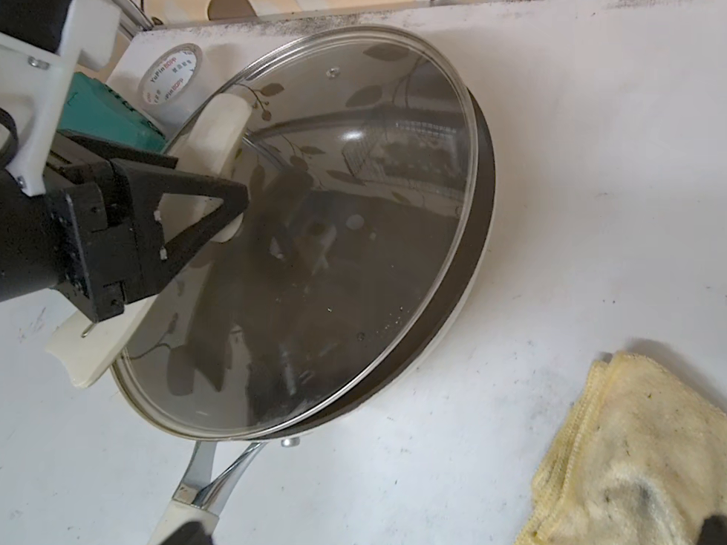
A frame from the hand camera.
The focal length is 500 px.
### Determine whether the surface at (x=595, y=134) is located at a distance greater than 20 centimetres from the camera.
yes

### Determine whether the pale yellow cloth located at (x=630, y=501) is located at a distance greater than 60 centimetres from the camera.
no

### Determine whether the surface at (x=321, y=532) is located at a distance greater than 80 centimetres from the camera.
no

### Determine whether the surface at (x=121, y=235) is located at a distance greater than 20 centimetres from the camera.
yes

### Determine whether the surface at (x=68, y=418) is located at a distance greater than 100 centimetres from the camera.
no

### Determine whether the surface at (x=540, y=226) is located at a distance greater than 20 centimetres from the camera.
yes

